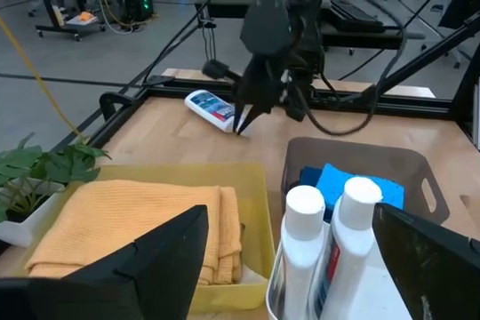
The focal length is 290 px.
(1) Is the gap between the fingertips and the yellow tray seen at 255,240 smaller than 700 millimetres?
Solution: Yes.
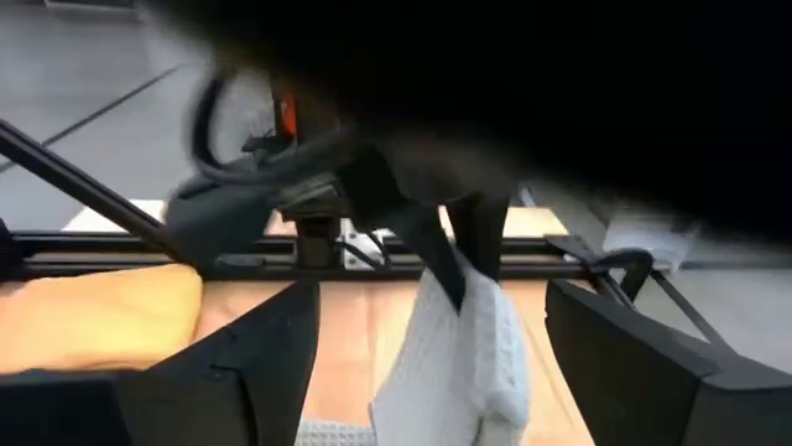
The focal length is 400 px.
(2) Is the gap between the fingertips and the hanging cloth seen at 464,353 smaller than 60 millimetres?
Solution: Yes.
